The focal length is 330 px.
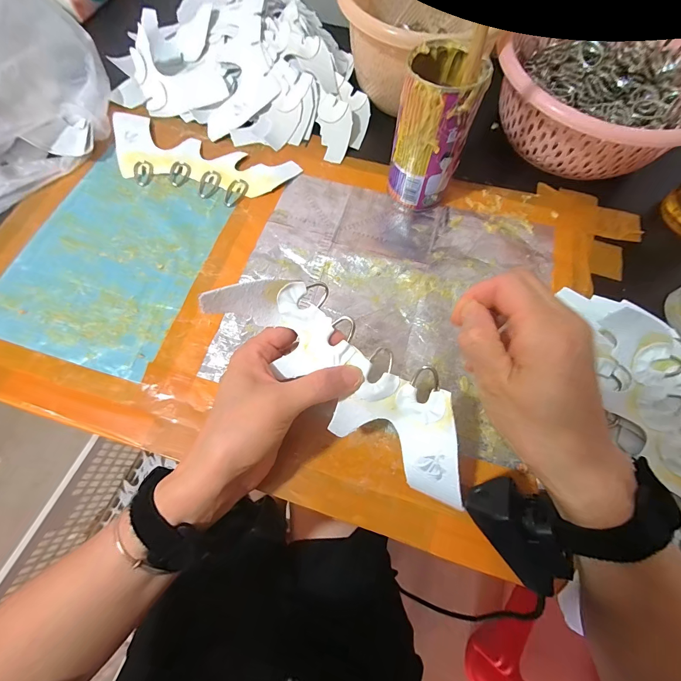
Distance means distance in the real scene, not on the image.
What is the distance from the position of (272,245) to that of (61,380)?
0.218m

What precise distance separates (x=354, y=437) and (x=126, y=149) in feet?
1.315

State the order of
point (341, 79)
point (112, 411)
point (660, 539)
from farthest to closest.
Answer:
point (341, 79) → point (112, 411) → point (660, 539)

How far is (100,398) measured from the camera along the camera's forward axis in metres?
0.280

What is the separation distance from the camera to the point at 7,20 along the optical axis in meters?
0.366

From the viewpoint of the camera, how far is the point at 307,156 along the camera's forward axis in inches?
15.14

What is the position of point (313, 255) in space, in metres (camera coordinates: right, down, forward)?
(-0.027, -0.084, 0.328)

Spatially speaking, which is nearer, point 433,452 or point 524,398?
point 524,398

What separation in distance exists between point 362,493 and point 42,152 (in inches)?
19.40

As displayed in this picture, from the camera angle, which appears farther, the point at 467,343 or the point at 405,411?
the point at 405,411

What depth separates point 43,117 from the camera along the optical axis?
0.375 meters

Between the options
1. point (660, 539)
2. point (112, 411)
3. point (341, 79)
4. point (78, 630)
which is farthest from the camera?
point (341, 79)

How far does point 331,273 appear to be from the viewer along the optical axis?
12.78 inches

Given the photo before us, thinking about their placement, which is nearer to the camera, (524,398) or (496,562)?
(524,398)

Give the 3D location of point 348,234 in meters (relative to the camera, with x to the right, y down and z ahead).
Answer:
(0.009, -0.107, 0.340)

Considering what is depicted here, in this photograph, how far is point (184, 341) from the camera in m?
0.298

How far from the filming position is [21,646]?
0.198 m

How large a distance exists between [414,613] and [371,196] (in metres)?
1.022

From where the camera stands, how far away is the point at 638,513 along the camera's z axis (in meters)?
0.182

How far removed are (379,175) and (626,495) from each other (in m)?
0.353

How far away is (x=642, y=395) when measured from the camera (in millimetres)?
260

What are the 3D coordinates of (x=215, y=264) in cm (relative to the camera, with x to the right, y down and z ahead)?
(-12.2, -7.5, 32.6)

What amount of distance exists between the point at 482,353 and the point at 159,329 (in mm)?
270
